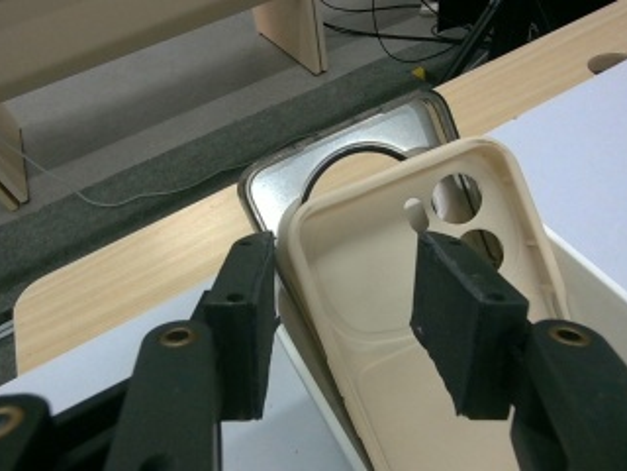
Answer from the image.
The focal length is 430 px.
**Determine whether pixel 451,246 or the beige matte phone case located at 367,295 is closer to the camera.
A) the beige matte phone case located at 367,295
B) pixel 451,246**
B

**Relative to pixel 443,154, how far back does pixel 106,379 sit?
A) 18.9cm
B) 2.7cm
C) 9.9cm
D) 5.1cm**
C

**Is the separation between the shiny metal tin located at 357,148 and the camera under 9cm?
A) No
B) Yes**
A

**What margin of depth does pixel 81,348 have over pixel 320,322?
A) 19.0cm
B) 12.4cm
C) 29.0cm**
B

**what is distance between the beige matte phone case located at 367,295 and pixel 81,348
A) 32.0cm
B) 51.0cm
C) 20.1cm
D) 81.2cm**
C

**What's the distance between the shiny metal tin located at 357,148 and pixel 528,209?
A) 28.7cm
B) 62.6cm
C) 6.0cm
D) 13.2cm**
C

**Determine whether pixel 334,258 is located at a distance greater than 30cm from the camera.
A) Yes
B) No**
B

